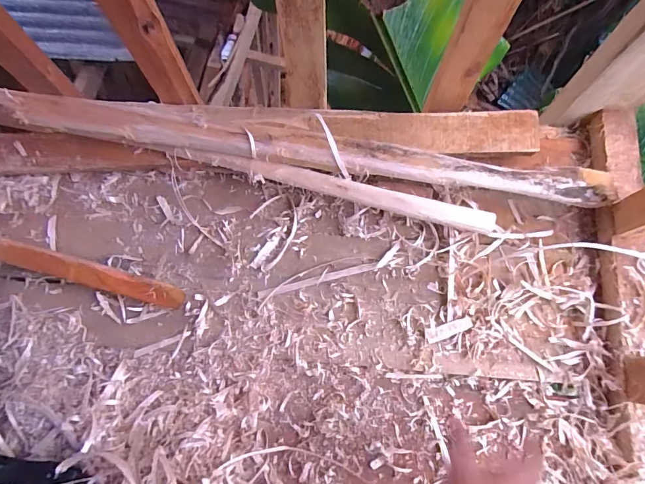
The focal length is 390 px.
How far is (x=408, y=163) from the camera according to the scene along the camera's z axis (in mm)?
509

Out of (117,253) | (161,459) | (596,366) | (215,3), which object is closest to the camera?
(161,459)

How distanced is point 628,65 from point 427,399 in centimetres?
47.9

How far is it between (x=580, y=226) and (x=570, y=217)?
0.060 feet

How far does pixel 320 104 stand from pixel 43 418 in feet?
1.815

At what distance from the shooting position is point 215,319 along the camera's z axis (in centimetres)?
54.1

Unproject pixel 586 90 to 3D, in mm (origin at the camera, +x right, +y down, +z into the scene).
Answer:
(354, -204, 521)

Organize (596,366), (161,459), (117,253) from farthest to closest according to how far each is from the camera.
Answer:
(117,253) → (596,366) → (161,459)

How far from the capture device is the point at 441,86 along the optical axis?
51.8 centimetres

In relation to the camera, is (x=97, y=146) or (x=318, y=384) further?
(x=97, y=146)

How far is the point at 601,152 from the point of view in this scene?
1.811ft

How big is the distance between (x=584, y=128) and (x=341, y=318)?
0.463m

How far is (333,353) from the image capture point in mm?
518

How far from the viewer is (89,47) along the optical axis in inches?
58.88

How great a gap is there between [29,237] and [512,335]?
0.685 metres

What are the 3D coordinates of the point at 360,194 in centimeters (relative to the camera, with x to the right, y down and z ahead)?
(5.1, -6.2, 52.1)

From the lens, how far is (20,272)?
0.574 meters

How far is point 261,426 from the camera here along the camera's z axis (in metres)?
0.502

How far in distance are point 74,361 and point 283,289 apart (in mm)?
287

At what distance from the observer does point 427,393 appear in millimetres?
506

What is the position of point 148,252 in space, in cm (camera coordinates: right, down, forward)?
(-24.8, 1.6, 57.1)

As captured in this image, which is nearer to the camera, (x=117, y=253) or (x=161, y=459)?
(x=161, y=459)

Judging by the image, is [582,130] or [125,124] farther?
[582,130]
